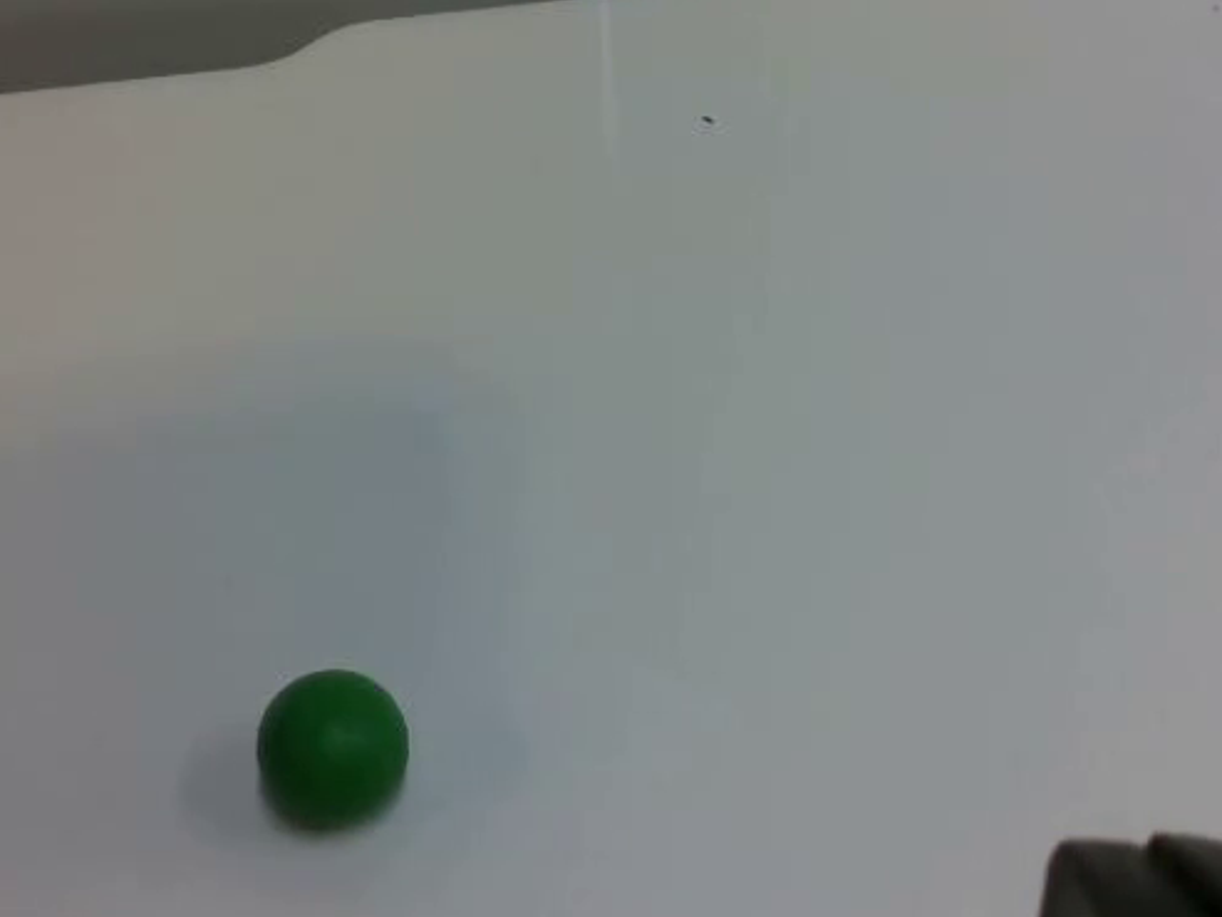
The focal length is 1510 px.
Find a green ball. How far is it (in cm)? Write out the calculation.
Location: (333, 729)
Endpoints: (333, 670), (333, 826)
Apparent size = 826 - 670 = 156 px
Actual size ~ 4.5 cm
Distance = focal length * actual size / apparent size = 1510 * 4.5 / 156 = 43.6 cm
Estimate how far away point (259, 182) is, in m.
0.66
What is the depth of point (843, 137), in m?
0.65
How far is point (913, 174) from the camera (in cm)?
63.3
